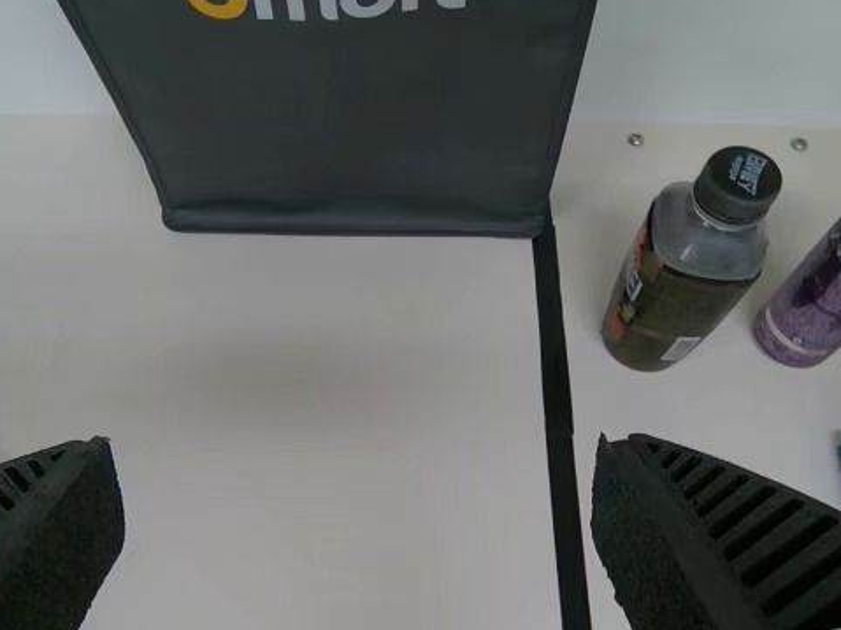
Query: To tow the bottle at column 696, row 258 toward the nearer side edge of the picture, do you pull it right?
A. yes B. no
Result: A.
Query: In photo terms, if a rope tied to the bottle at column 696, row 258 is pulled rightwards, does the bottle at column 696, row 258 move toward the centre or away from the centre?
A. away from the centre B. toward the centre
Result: A.
